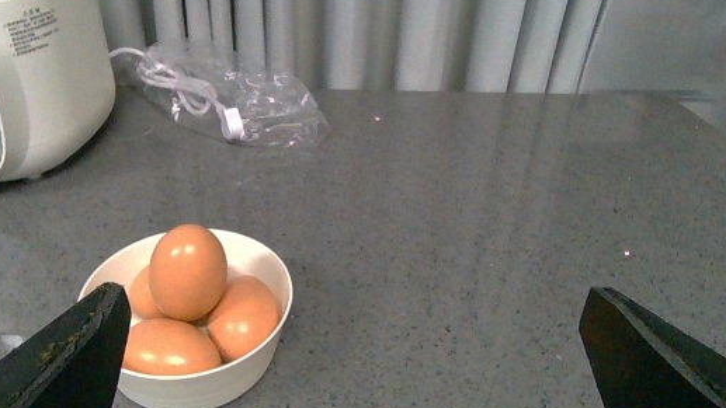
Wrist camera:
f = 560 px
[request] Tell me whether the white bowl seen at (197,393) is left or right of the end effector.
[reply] Left
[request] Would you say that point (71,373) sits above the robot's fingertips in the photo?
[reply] No
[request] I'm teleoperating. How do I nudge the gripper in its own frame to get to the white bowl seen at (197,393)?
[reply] 59 mm left, 162 mm down, 110 mm forward
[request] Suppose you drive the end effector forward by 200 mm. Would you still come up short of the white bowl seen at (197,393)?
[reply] No
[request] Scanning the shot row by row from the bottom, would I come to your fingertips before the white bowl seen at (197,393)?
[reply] No
